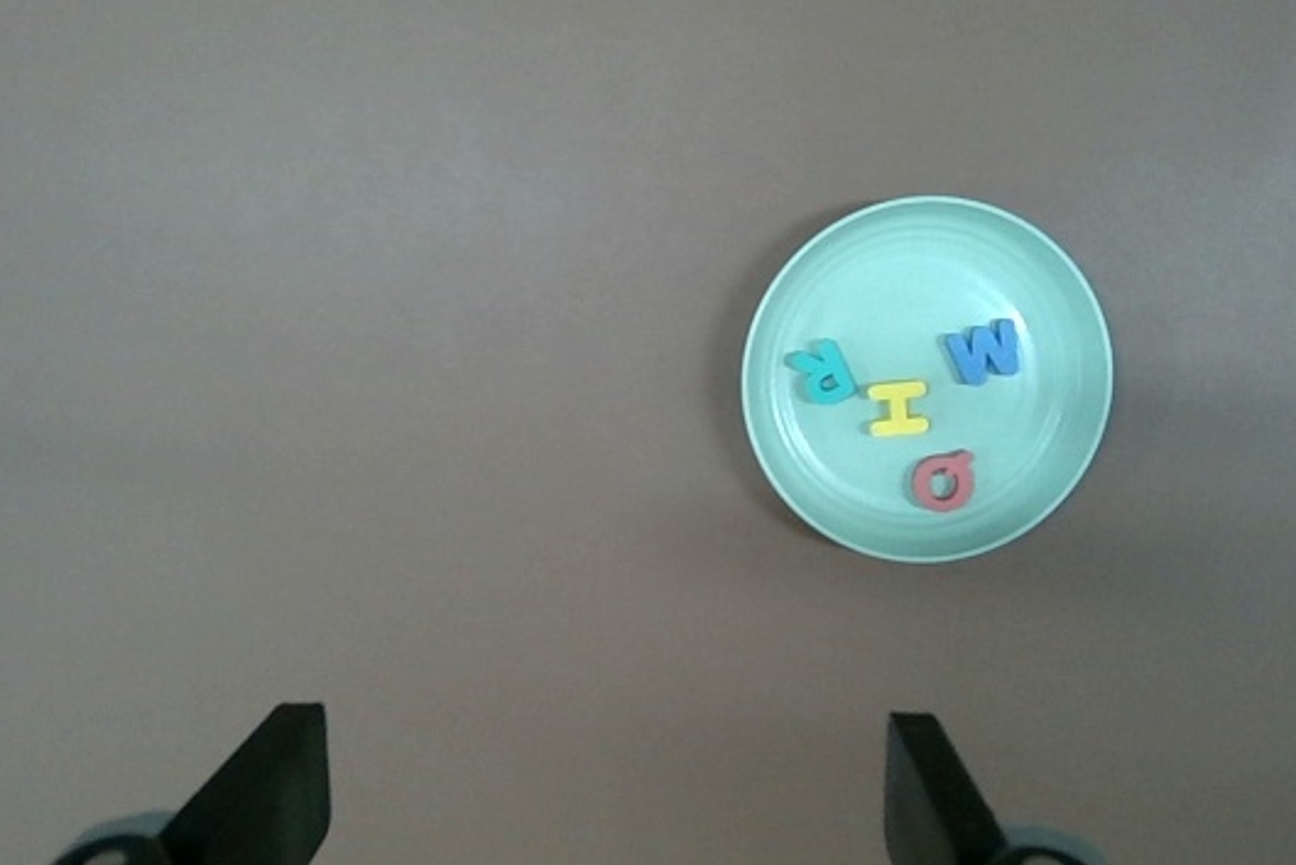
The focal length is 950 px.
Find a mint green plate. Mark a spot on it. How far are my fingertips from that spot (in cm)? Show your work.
Where the fingertips would meet: pixel (609, 759), depth: about 16.4 cm
Mint green plate: pixel (915, 273), depth: about 52.5 cm
Forward = object depth - fingertip depth = 52.5 - 16.4 = 36.1 cm
Right of the fingertips: about 14.6 cm
Down from the fingertips: about -13.3 cm
Total distance = sqrt(forward^2 + right^2 + down^2) = sqrt(36.1^2 + 14.6^2 + (-13.3)^2) = 41.1 cm
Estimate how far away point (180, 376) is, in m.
0.546
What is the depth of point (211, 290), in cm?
54.0
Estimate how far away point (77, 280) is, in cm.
54.1
